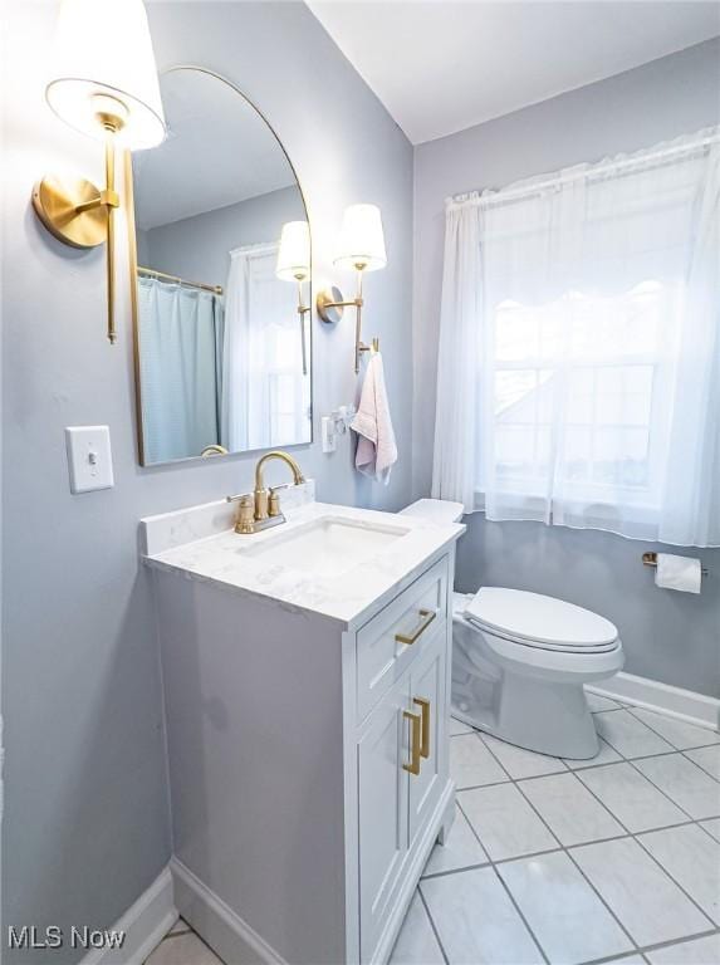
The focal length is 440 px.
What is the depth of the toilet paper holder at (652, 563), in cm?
175.4
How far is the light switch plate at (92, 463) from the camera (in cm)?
83.2
